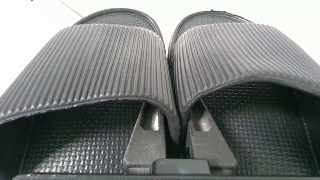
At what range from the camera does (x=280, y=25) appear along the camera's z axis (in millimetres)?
340

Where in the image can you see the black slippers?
(120, 65)
